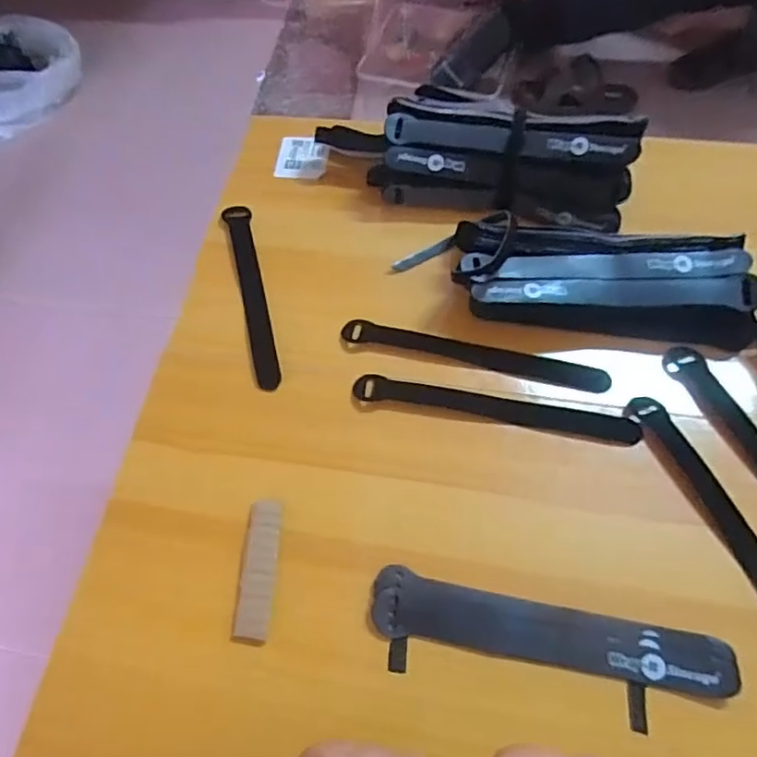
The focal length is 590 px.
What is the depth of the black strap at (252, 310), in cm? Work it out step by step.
Endpoints: (234, 206), (273, 391)
Real size ≈ 15.9 cm
Size in pixels = sqrt((273 - 234)^2 + (391 - 206)^2) = 189 px
Depth = focal length * real size / size in pixels = 590 * 15.9 / 189 = 49.6 cm
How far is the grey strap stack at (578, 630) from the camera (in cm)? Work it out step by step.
Endpoints: (371, 598), (739, 680)
Real size ≈ 22.4 cm
Size in pixels = sqrt((739 - 371)^2 + (680 - 598)^2) = 377 px
Depth = focal length * real size / size in pixels = 590 * 22.4 / 377 = 35.1 cm
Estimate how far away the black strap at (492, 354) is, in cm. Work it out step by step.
Endpoints: (341, 329), (612, 383)
Real size ≈ 21.5 cm
Size in pixels = sqrt((612 - 341)^2 + (383 - 329)^2) = 276 px
Depth = focal length * real size / size in pixels = 590 * 21.5 / 276 = 46.0 cm
